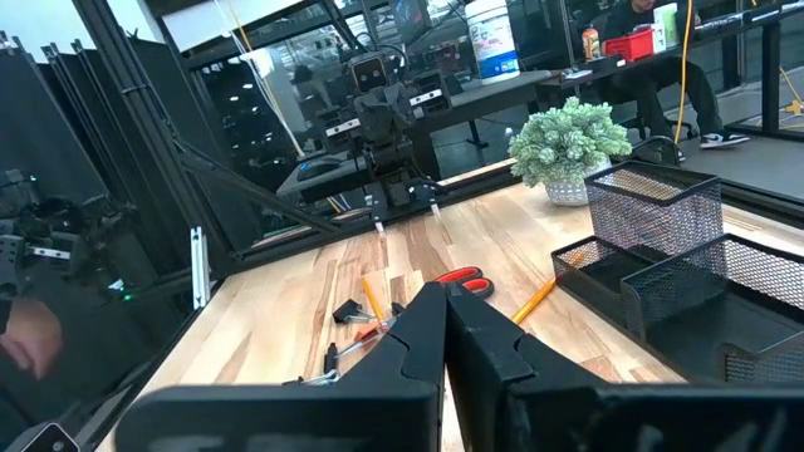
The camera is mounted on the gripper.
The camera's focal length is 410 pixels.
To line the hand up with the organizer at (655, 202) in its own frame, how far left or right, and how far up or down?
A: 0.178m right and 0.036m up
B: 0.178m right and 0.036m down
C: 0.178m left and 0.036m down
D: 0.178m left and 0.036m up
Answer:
B
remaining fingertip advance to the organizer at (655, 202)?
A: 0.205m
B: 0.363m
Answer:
A
